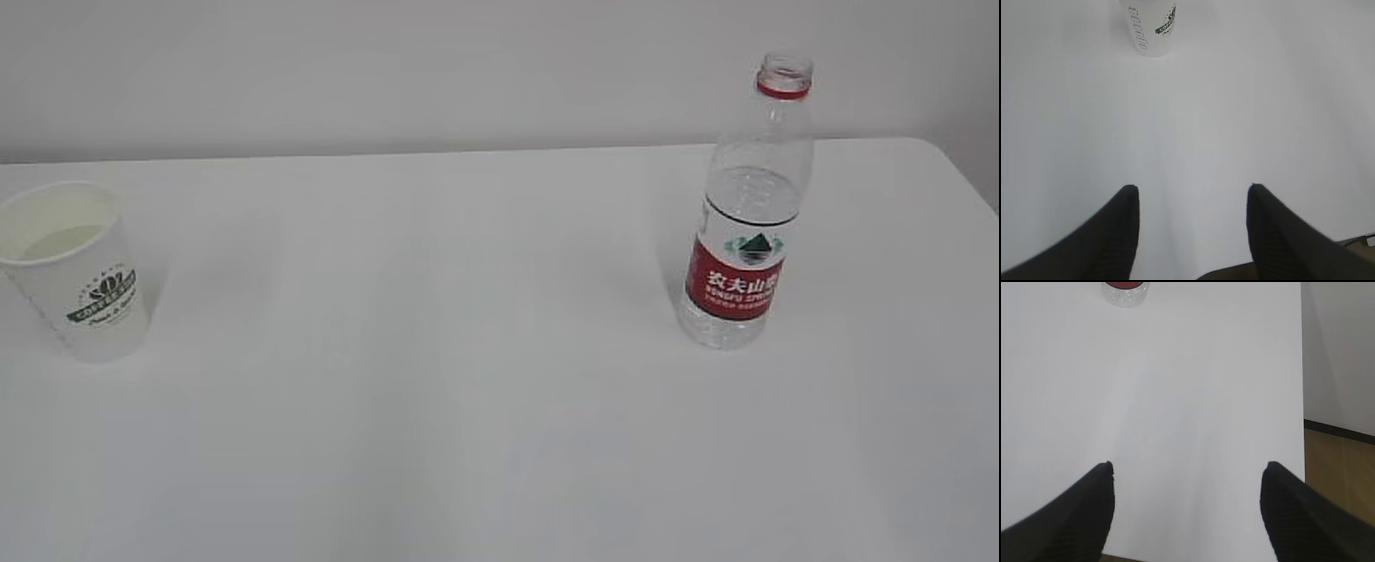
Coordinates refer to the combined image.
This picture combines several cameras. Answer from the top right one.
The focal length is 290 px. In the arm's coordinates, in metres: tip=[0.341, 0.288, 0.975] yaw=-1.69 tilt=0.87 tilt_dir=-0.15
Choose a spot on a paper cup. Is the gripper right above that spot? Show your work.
Paper cup: pixel (1152, 29)
Where the gripper would land: (1183, 259)
Gap right in the image ≈ -0.046 m
Gap up in the image ≈ 0.270 m
Image right, in the arm's axes = (cos(yaw), sin(yaw)) = (cos(-1.69), sin(-1.69)) = (-0.119, -0.993)
Image up, in the arm's axes = (-sin(yaw), cos(yaw)) = (0.993, -0.119)
Move = gap right × image right + gap up × image up = -0.046 × (-0.119, -0.993) + 0.270 × (0.993, -0.119) = (0.274, 0.014) m
Goal = tip + move = (0.341, 0.288) + (0.274, 0.014) = (0.615, 0.302) m
Distance to move = √(0.274² + 0.014²) = 0.274 m
Lined up (within 0.02 m)? 0.274 ≥ 0.02, so no
